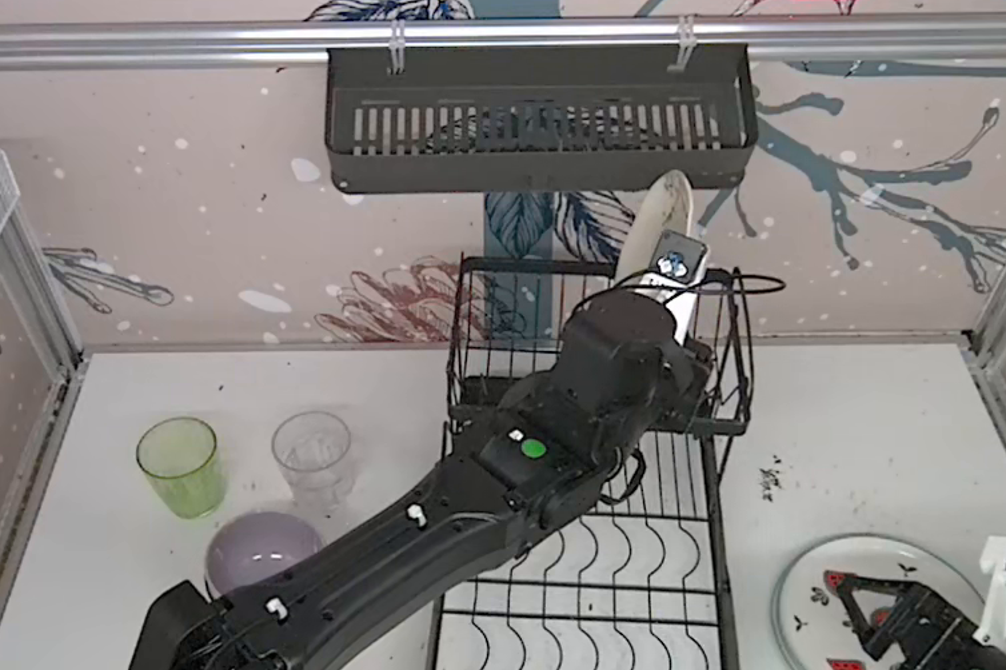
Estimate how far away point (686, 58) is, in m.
0.935
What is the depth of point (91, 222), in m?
1.129
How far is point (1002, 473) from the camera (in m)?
1.114
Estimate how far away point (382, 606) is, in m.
0.527
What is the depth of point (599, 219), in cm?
114.9
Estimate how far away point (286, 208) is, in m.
1.122
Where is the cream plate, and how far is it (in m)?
(667, 196), 0.870 m
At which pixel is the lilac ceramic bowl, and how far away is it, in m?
(238, 558), 0.941 m
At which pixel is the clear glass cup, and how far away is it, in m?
(314, 449), 1.089 m
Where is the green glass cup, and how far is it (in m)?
(179, 454), 1.027 m
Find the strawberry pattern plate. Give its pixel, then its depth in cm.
(814, 626), 96.3 cm
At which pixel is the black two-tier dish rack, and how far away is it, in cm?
(619, 626), 96.1 cm
